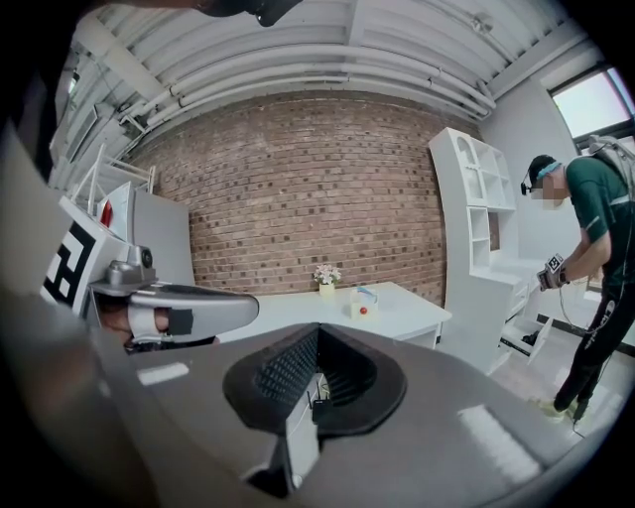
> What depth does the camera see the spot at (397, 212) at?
About 107.0 centimetres.
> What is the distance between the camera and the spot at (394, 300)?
About 74.9 centimetres.
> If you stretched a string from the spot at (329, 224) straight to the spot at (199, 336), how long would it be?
About 101.7 centimetres.
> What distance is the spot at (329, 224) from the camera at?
About 105.5 centimetres.
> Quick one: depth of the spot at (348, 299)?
About 85.5 centimetres.
